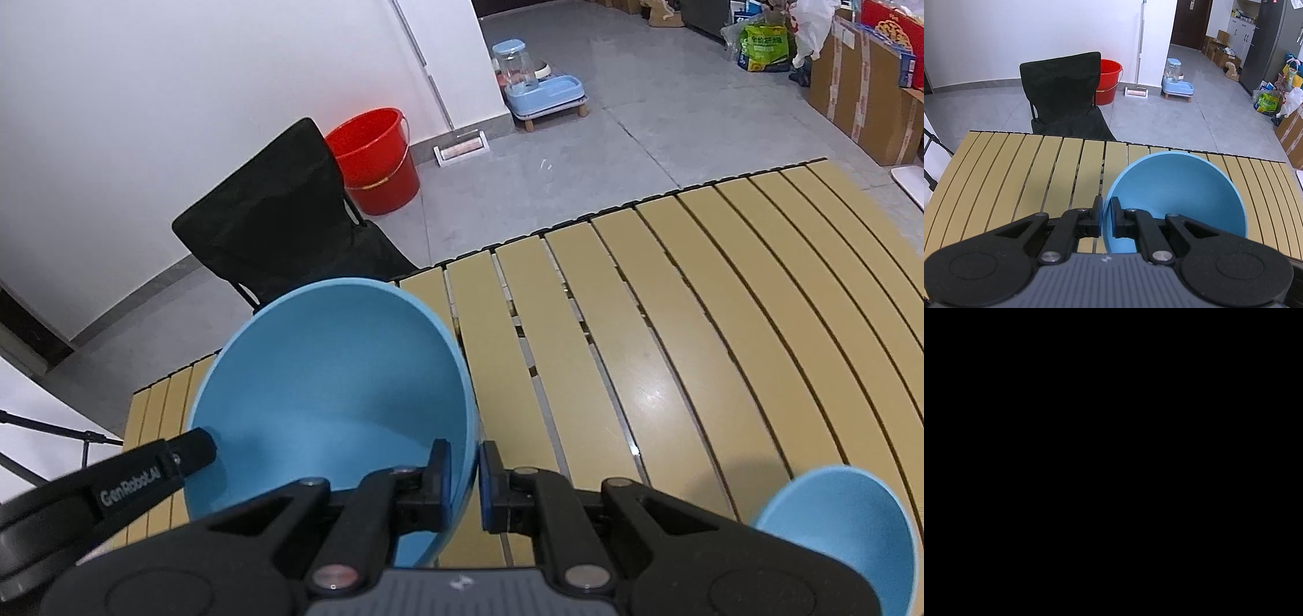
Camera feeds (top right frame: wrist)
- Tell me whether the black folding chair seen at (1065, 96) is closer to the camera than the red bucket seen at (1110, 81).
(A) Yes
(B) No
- (A) Yes
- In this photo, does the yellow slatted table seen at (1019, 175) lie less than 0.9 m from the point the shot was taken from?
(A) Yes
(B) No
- (A) Yes
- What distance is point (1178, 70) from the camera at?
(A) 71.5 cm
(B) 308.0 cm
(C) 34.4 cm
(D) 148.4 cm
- (D) 148.4 cm
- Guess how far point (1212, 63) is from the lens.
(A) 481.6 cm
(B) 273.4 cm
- (B) 273.4 cm
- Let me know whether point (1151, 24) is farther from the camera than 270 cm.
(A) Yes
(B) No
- (B) No
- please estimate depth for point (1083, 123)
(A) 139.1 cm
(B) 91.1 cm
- (B) 91.1 cm
